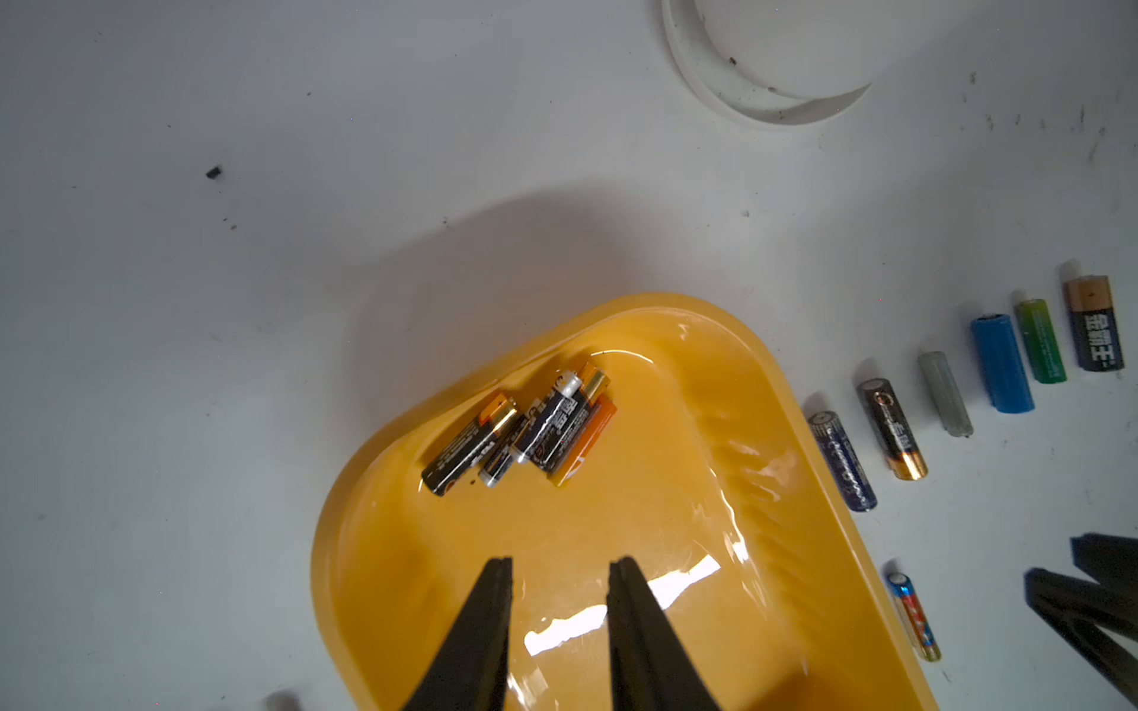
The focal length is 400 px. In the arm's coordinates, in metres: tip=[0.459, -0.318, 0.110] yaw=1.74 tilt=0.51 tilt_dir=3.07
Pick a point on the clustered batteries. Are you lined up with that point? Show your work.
Clustered batteries: at (543, 431)
Where the gripper would land: (540, 474)
Error right in the picture ≈ 0.001 m
Error up in the picture ≈ 0.019 m
Picture right, in the arm's axes = (cos(yaw), sin(yaw)) = (cos(1.74), sin(1.74)) = (-0.168, 0.986)
Picture up, in the arm's axes = (-sin(yaw), cos(yaw)) = (-0.986, -0.168)
Move = error right * picture right + error up * picture up = 0.001 * (-0.168, 0.986) + 0.019 * (-0.986, -0.168) = (-0.019, -0.002) m
Target = tip + move = (0.459, -0.318) + (-0.019, -0.002) = (0.440, -0.320) m
Distance to move = sqrt((-0.019)^2 + (-0.002)^2) = 0.019 m
Lined up (within 0.02 m)? 0.019 < 0.02, so yes
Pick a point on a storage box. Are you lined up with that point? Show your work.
Storage box: at (616, 511)
Where the gripper would land: (540, 474)
Error right in the picture ≈ 0.037 m
Error up in the picture ≈ -0.021 m
Picture right, in the arm's axes = (cos(yaw), sin(yaw)) = (cos(1.74), sin(1.74)) = (-0.168, 0.986)
Picture up, in the arm's axes = (-sin(yaw), cos(yaw)) = (-0.986, -0.168)
Move = error right * picture right + error up * picture up = 0.037 * (-0.168, 0.986) + (-0.021) * (-0.986, -0.168) = (0.014, 0.040) m
Target = tip + move = (0.459, -0.318) + (0.014, 0.040) = (0.473, -0.278) m
Distance to move = sqrt(0.014^2 + 0.040^2) = 0.042 m
Lined up (within 0.02 m)? 0.042 >= 0.02, so no
